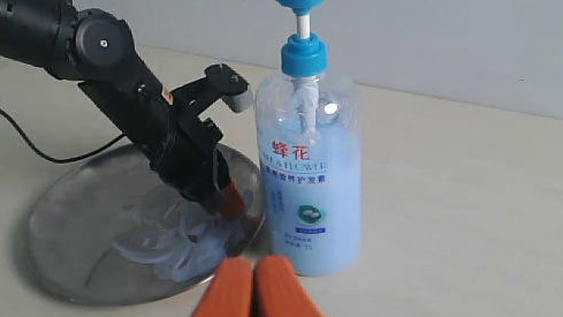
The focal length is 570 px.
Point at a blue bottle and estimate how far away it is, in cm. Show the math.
Position in the image: (311, 188)
Edge pixels: (257, 132), (356, 122)
Apparent span = sqrt((356 - 257)^2 + (132 - 122)^2) = 100 px
Real span ≈ 8.1 cm
Depth = focal length * real span / apparent span = 570 * 8.1 / 100 = 46.2 cm
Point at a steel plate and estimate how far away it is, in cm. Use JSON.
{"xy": [63, 236], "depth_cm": 60.7}
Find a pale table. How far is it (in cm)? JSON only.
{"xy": [478, 270], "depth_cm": 51.0}
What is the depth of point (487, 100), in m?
0.712
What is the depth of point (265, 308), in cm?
9.5
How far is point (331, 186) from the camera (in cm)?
46.2
